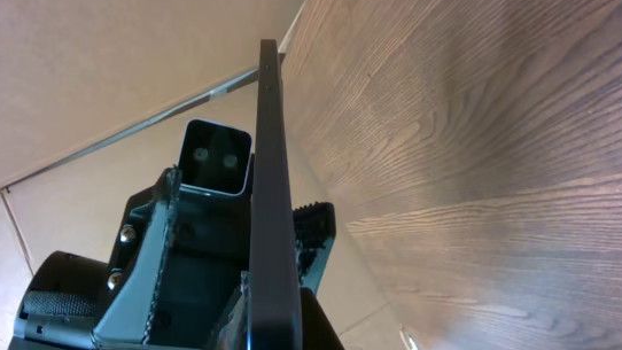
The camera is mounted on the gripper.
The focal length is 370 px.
[INFO] depth gap the point at (459, 320) vs the point at (613, 146): 348 millimeters
[INFO] nearer of the point at (116, 135) and the point at (576, 125): the point at (576, 125)
[INFO] the point at (194, 48) vs the point at (529, 332) closest: the point at (529, 332)
[INFO] the point at (310, 187) camera range: 928 millimeters
[INFO] Euclidean distance the point at (310, 187) to the point at (529, 332): 539 millimeters
